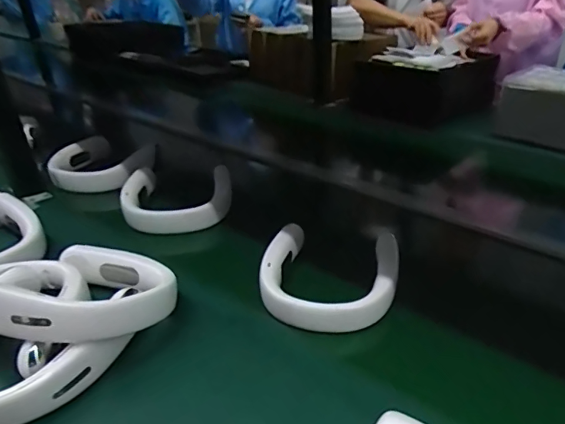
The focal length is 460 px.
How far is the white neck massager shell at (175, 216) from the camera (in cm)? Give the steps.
Edges: (119, 199), (231, 196)
True span ≈ 20.5 cm
Span in the image = sqrt((231 - 119)^2 + (199 - 196)^2) = 112 px
Depth = focal length * true span / span in the image = 460 * 20.5 / 112 = 84.2 cm
